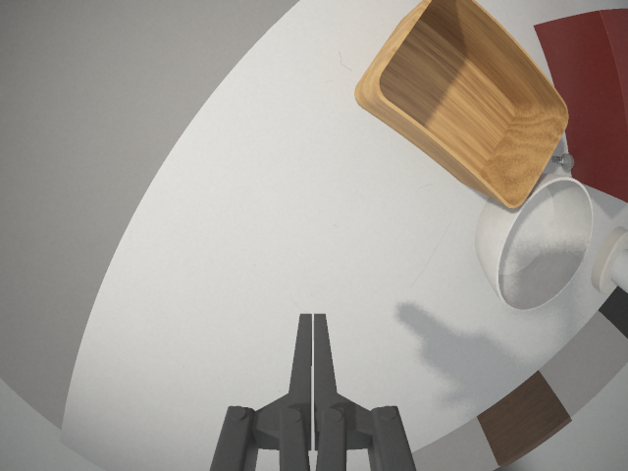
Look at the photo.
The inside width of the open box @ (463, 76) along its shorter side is 7.6 centimeters.
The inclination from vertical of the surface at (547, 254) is 16 deg.
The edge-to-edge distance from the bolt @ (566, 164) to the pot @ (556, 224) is 1.6 centimeters.
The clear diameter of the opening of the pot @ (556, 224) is 10.9 centimeters.
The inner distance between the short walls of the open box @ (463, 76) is 10.9 centimeters.
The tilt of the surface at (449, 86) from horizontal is 0 deg.
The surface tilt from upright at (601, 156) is 0 deg.
